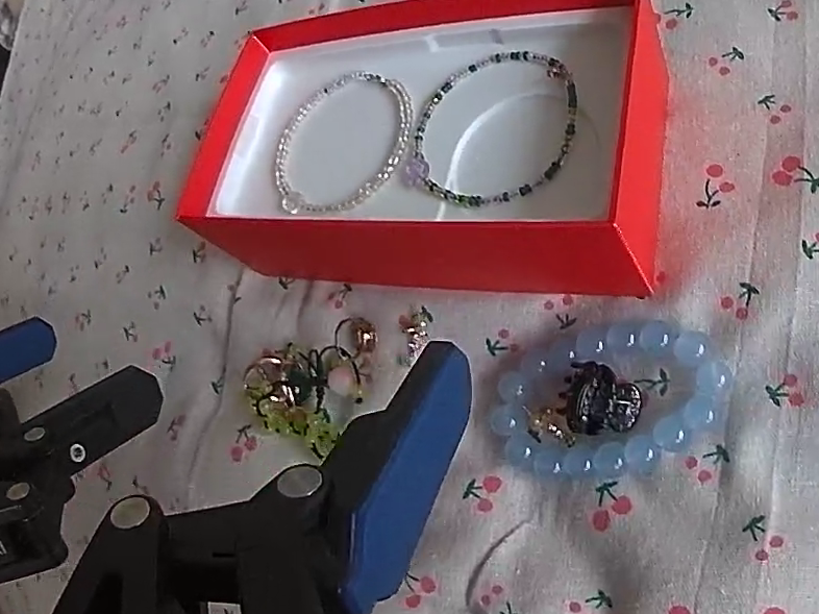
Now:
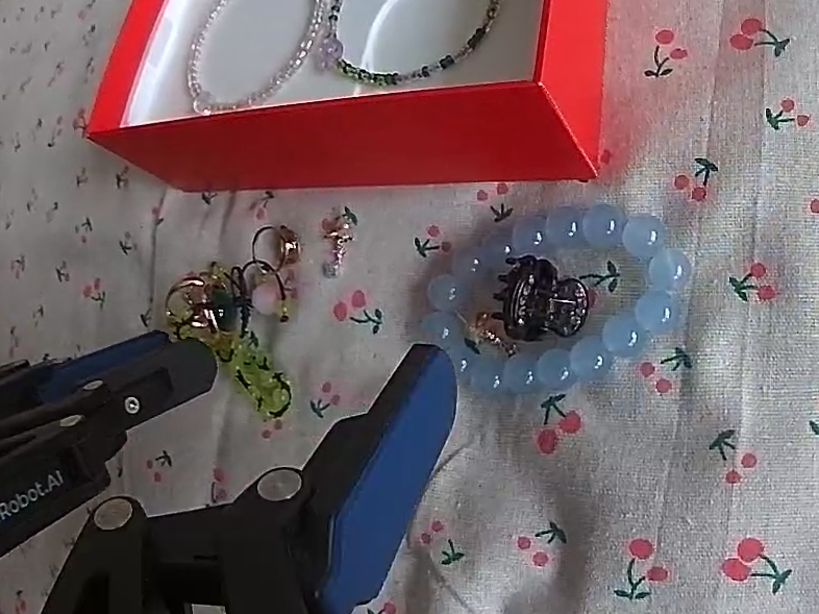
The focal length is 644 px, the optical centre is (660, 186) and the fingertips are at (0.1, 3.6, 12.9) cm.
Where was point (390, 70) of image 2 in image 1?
[473, 192]
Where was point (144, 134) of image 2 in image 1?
[233, 225]
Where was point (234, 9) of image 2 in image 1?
[320, 116]
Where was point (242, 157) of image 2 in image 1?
[329, 257]
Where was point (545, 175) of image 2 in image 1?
[607, 291]
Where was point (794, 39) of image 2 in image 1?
out of view
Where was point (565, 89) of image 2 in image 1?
[632, 227]
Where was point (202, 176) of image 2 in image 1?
[286, 267]
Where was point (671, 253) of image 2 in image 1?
[716, 364]
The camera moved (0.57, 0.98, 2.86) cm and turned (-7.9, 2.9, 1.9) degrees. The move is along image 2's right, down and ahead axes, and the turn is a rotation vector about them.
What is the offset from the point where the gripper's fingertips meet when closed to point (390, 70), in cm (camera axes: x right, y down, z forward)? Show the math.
Same point in image 1: (473, 192)
Lens distortion: too large to triangulate
Estimated depth ≈ 16.8 cm
Right of the camera ≈ -7.6 cm
Down from the camera ≈ -3.3 cm
From the fingertips = (right, down, depth) − fingertips = (-7.6, -3.3, 16.8) − (0.1, 3.6, 12.9) = (-7.7, -6.9, 3.9) cm
Between the fingers? no
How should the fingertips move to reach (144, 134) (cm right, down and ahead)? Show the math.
Same point in image 1: (233, 225)
Lens distortion: too large to triangulate
Estimated depth ≈ 15.9 cm
Right of the camera ≈ -16.8 cm
Down from the camera ≈ -1.7 cm
From the fingertips = (right, down, depth) − fingertips = (-16.8, -1.7, 15.9) − (0.1, 3.6, 12.9) = (-16.9, -5.3, 3.0) cm
Between the fingers? no
